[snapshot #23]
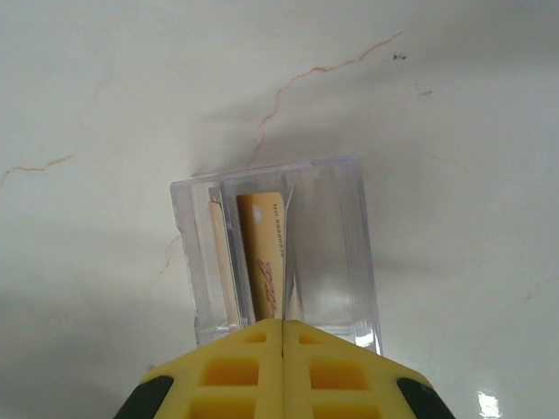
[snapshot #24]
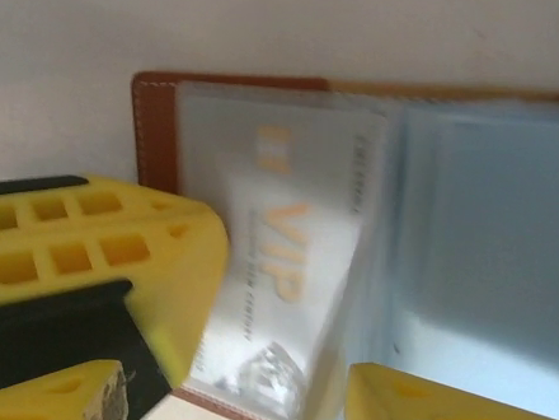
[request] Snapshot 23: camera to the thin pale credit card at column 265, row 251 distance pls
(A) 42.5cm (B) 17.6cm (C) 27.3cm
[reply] B
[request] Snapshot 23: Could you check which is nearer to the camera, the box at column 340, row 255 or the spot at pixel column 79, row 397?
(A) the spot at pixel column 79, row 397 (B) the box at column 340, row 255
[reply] B
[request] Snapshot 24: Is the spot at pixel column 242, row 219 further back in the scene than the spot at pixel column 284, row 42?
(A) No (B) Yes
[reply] B
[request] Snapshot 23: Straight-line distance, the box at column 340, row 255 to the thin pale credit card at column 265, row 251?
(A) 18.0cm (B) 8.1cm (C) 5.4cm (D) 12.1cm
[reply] C
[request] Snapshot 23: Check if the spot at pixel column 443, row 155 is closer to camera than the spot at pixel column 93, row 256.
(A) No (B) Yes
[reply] B
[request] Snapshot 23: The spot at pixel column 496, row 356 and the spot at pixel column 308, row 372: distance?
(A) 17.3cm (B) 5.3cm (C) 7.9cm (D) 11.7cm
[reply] A
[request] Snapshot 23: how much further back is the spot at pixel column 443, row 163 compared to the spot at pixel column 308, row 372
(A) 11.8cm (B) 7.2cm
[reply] A
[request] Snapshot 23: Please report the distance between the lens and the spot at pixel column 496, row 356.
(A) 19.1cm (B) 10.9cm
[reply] A
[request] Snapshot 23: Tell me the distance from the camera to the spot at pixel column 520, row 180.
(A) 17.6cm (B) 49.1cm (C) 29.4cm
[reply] A
